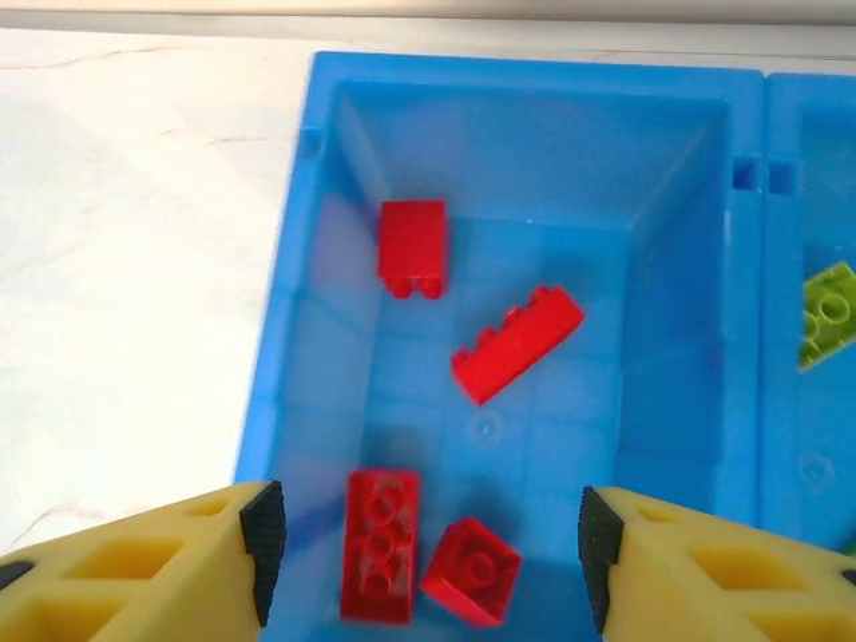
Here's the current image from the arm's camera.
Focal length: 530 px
If the wrist camera rolled 180 degrees about its lens axis, on which side of the red lego at (532, 331) would the small lime green plastic brick at (831, 290) appear, left or right? -> left
If the image were mistakenly rotated 180 degrees, which side of centre would the small lime green plastic brick at (831, 290) land on, right or left? -> left
